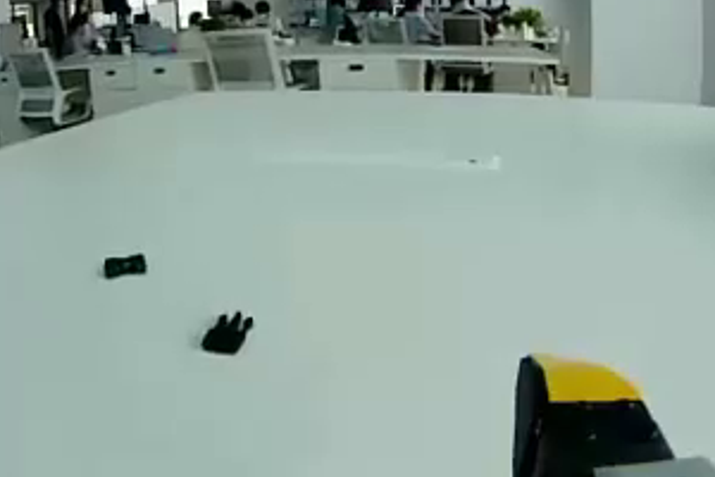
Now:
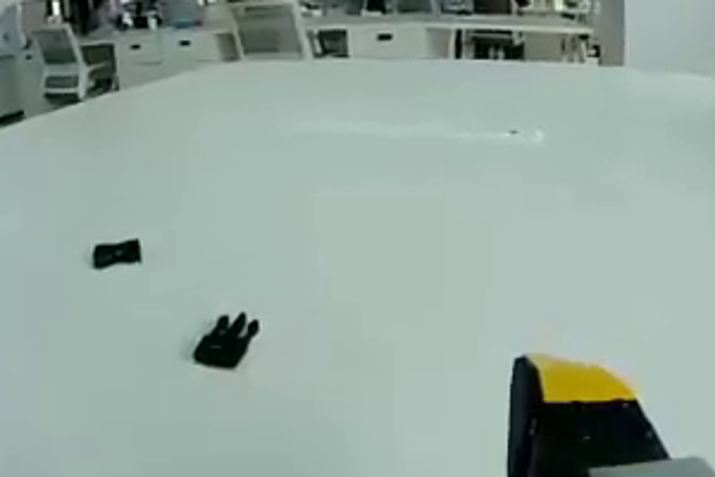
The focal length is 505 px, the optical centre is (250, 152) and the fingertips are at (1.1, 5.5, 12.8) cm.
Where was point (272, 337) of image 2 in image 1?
[265, 334]
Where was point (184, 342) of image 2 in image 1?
[188, 338]
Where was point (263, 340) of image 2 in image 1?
[255, 336]
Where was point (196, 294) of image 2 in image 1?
[197, 298]
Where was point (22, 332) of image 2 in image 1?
[31, 338]
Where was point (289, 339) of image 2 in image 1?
[283, 338]
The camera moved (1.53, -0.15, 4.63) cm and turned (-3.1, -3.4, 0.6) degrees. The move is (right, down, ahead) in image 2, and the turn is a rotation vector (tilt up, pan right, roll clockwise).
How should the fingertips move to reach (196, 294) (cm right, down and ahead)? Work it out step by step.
Match in image 1: (197, 298)
Lens distortion: small
With the camera's turn undone = (197, 298) rotated by (3.1, 3.4, -0.6) degrees = (229, 269)
Shift in x = 229 - 196 = 33 px
Pixels from centre = 229 - 250 = -21 px
Depth = (focal length * move right - pixels from centre * move ahead) / shift = (505 * 1.53 - (-21) * 4.63) / 33 = (772.65 - (-97.23)) / 33 = 869.88 / 33 = 26.4 cm
Right of the camera: about -2.9 cm
Down from the camera: about 7.7 cm
Offset = (right, down, depth) - fingertips = (-2.9, 7.7, 26.4) - (1.1, 5.5, 12.8) = (-4.0, 2.2, 13.6) cm
Between the fingers? no
